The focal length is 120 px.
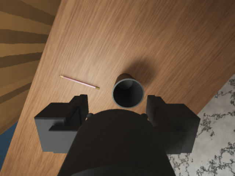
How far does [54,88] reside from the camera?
0.37 m

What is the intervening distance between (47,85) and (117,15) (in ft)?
0.92

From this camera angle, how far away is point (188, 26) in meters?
0.32

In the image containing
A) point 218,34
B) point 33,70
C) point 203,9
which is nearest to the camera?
point 203,9

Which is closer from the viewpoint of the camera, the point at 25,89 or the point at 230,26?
the point at 230,26

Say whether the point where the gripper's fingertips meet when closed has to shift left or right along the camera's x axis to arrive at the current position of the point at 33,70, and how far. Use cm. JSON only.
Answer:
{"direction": "left", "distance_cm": 62.1}

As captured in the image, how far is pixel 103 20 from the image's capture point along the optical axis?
31.1 cm

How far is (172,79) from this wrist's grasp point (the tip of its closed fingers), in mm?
285

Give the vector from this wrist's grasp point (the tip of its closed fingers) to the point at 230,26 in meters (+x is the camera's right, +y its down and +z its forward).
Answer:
(0.297, -0.180, 0.180)

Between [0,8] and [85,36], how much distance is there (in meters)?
0.41

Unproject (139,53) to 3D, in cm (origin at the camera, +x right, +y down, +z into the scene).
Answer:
(6.1, -9.5, 34.1)

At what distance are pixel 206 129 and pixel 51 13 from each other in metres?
1.10

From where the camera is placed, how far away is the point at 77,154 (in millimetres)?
49

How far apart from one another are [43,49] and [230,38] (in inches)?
40.12

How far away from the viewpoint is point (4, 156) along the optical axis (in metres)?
1.66

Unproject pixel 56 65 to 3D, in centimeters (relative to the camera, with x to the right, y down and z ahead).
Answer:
(-17.3, -6.4, 34.7)

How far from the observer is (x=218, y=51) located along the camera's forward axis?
34.3 cm

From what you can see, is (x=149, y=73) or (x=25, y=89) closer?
(x=149, y=73)

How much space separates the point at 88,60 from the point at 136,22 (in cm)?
16.2

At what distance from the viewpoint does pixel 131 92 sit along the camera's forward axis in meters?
0.34

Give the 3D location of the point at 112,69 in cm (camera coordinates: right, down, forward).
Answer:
(-1.4, -5.2, 35.5)

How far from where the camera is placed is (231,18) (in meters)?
0.32

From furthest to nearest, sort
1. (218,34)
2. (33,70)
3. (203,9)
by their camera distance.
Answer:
(33,70) > (218,34) > (203,9)

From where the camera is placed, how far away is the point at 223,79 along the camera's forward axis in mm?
372

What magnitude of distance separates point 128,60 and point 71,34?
0.540 feet
